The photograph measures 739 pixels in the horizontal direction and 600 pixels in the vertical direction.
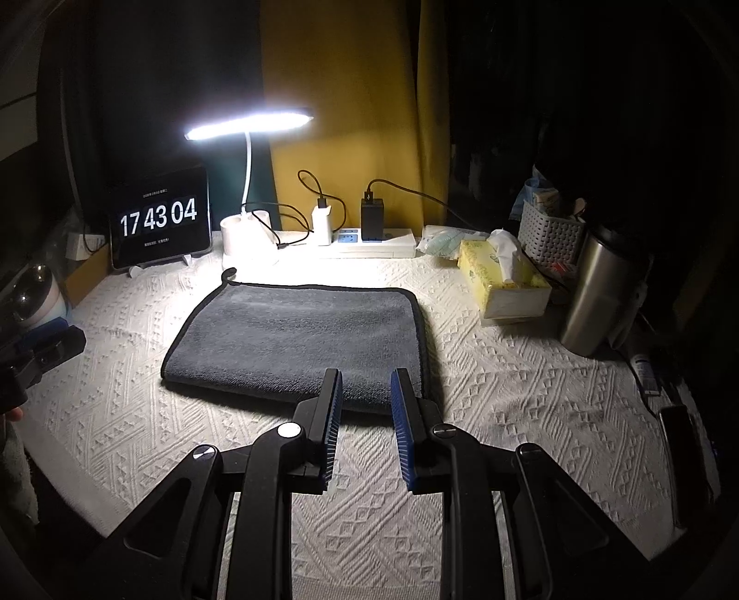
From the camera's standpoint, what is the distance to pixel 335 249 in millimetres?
488

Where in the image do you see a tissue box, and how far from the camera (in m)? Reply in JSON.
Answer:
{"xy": [504, 277], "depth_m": 0.305}

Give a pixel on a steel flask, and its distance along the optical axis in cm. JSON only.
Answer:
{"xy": [596, 291], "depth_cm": 25.1}

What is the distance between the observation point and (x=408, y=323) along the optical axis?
0.343 m

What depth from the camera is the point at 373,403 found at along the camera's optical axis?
0.814 feet

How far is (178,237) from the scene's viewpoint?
47.1 centimetres

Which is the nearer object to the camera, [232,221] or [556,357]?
[556,357]

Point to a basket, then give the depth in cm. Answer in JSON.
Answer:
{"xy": [550, 240], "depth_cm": 40.7}

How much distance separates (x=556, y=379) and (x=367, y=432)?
0.230 metres

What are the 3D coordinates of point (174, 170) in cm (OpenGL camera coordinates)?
(-40.5, 27.5, -45.2)

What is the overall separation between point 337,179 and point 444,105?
0.761 ft

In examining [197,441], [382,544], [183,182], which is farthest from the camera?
[183,182]

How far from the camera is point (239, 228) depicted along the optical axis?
0.457 meters

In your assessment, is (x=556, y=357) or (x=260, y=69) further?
(x=260, y=69)

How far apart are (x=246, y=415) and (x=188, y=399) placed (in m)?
0.076

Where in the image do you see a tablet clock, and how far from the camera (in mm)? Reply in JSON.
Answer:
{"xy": [159, 224], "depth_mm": 453}

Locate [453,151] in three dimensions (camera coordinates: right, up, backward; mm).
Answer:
(162, 278, -460)

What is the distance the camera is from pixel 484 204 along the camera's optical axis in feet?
1.687

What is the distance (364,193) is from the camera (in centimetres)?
48.6

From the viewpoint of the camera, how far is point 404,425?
0.274 ft

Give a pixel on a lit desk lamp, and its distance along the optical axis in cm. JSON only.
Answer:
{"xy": [244, 231], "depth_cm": 46.2}

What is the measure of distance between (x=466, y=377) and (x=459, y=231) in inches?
10.29
